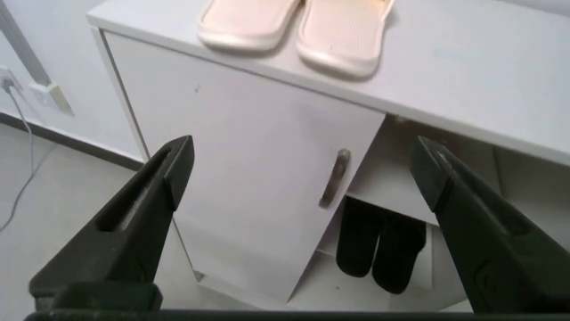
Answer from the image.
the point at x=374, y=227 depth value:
60.9 cm
